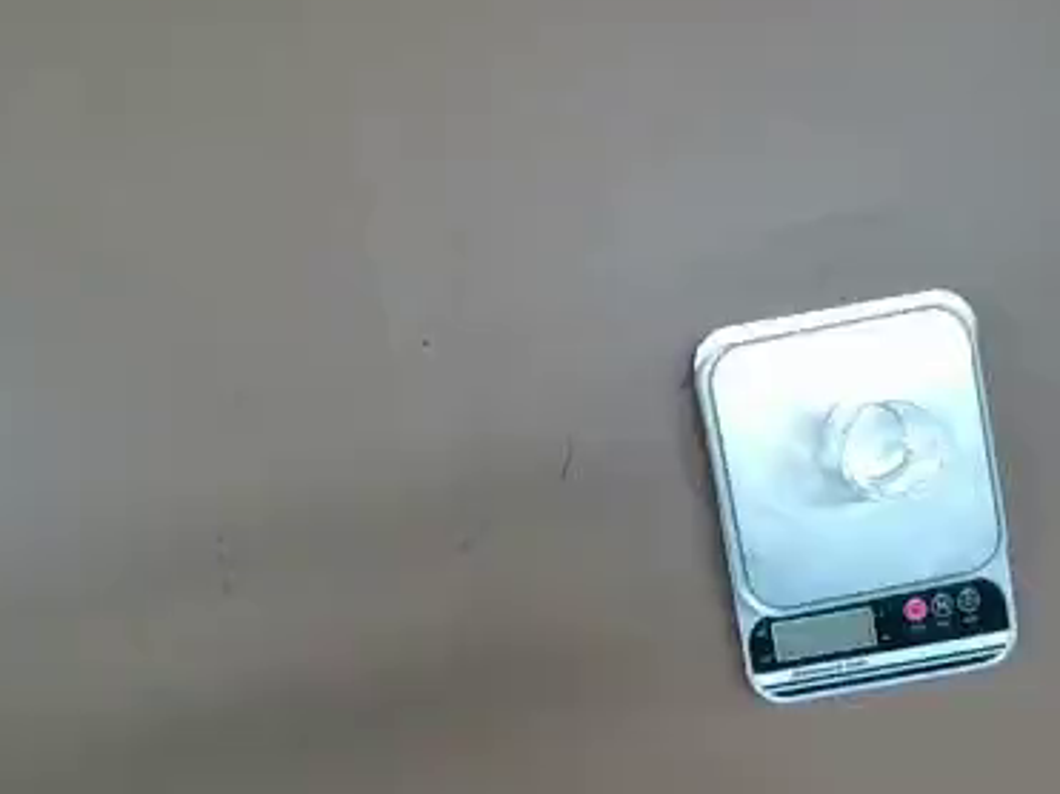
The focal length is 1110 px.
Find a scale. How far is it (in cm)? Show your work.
Location: (847, 421)
Edges: (828, 312), (894, 683)
Size in the image = sqrt((894 - 828)**2 + (683 - 312)**2) = 377 px
Physical size ~ 20.1 cm
Distance from the camera = focal length * physical size / size in the image = 1110 * 20.1 / 377 = 59.2 cm
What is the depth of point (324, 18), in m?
0.571
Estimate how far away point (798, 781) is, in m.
0.619
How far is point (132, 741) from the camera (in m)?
0.615
